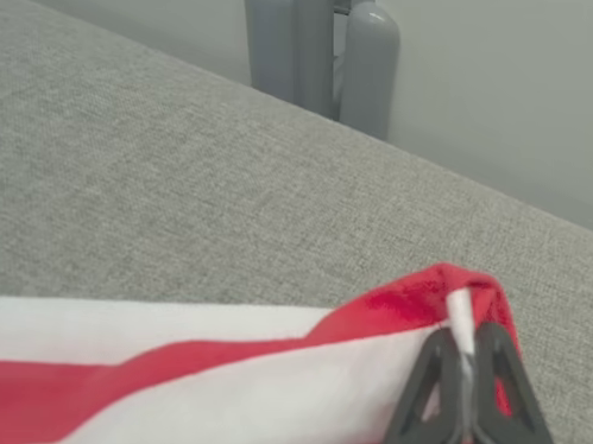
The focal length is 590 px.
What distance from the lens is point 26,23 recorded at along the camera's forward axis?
227 millimetres

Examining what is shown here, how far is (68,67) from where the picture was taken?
0.689 ft

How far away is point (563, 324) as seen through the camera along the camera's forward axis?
0.143 metres

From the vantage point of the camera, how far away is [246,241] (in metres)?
0.159

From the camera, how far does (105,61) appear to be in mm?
215

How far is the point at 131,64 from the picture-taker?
0.706 feet

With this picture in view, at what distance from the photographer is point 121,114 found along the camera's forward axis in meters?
0.195
